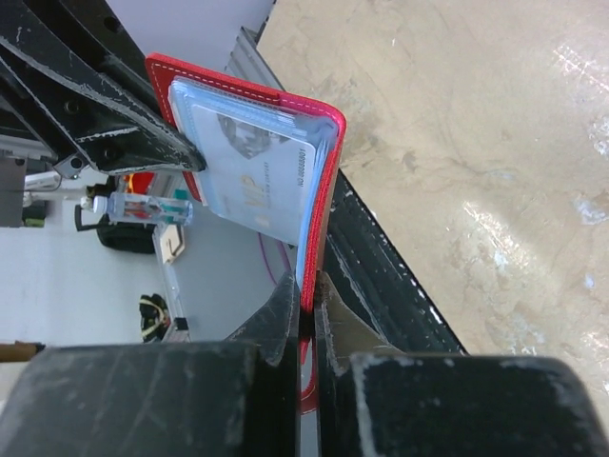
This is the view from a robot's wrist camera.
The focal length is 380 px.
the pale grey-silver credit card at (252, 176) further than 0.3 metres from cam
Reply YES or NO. NO
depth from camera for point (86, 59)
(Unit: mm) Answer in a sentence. Relative to the camera, point (86, 59) sits at a depth of 178 millimetres.
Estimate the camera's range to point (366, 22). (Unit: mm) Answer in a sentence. In this image, the depth of point (366, 22) is roughly 428 millimetres.
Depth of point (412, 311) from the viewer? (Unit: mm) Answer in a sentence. Point (412, 311) appears at a camera distance of 356 millimetres.
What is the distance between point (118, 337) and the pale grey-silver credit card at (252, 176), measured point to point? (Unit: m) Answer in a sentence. The Euclidean distance from point (118, 337) to the pale grey-silver credit card at (252, 176) measures 2.638 metres.
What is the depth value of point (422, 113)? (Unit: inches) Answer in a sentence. In camera coordinates, point (422, 113) has a depth of 14.2 inches.
